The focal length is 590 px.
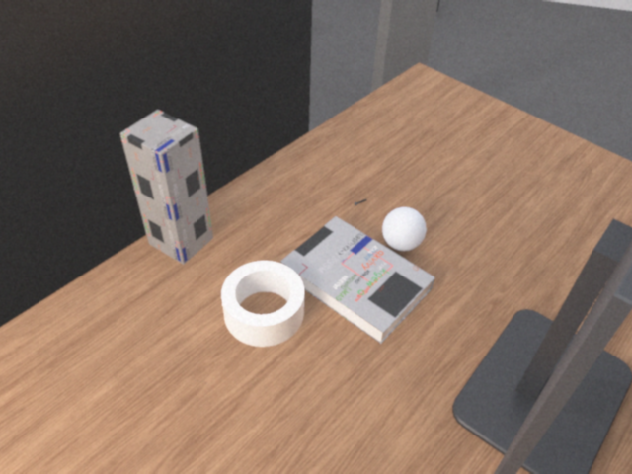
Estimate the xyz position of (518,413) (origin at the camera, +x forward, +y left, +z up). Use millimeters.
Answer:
(726, -252, -219)

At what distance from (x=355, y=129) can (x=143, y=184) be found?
18.53 inches

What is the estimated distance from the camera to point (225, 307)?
77.8cm

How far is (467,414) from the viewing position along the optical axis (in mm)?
724

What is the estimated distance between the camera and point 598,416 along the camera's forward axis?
2.383ft

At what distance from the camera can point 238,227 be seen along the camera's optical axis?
3.103ft

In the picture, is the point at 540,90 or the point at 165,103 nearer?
the point at 165,103

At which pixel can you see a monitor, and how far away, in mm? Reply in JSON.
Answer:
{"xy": [610, 378], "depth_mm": 763}

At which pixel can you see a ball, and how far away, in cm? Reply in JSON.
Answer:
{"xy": [404, 228], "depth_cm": 87.5}

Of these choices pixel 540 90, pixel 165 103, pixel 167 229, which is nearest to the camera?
pixel 167 229

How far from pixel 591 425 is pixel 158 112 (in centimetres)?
68.5

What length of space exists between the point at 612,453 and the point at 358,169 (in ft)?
1.940

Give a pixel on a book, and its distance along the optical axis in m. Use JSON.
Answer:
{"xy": [358, 277], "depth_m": 0.847}

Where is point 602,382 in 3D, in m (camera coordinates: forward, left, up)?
(0.759, -0.374, -0.190)

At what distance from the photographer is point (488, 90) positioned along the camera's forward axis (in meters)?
2.669

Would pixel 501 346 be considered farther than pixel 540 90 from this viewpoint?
No

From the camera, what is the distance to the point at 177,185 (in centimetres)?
79.1

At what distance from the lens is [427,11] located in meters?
2.192

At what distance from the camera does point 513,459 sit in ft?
1.090

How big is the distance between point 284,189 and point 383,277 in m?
0.264
